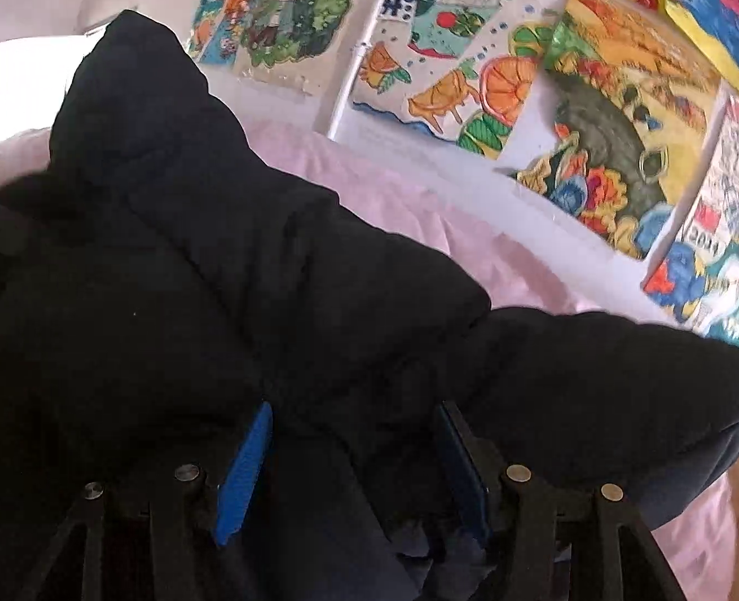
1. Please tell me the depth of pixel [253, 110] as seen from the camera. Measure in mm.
It's roughly 574 millimetres from the lens.
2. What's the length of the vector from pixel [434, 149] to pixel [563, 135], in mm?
It's about 191 millimetres.
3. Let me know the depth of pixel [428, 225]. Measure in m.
Close to 0.37 metres.
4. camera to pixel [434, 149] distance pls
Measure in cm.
Its depth is about 46 centimetres.
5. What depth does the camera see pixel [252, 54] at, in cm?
Maybe 52 centimetres.
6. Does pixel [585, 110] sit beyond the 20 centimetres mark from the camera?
Yes
